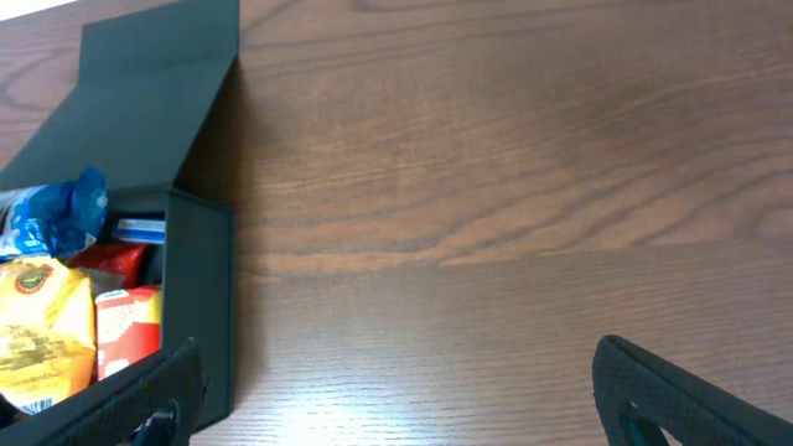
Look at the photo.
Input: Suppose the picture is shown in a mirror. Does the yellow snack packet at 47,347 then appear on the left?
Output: No.
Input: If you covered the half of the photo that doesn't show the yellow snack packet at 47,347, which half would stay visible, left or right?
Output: Left.
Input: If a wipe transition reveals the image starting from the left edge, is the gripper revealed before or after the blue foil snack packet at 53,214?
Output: After.
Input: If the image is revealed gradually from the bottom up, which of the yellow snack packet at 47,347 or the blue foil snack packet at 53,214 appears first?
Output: The yellow snack packet.
